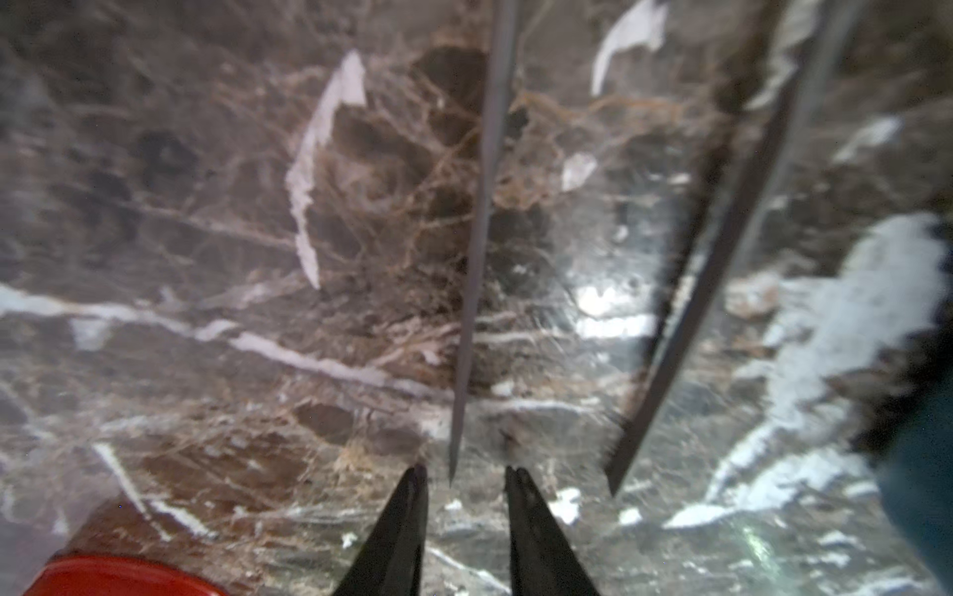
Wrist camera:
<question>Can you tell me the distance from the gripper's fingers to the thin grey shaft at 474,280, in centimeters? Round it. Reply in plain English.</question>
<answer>The separation between the fingertips and the thin grey shaft at 474,280 measures 6 centimeters.</answer>
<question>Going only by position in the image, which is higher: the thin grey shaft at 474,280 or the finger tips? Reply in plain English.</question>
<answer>The thin grey shaft at 474,280 is higher in the image.</answer>
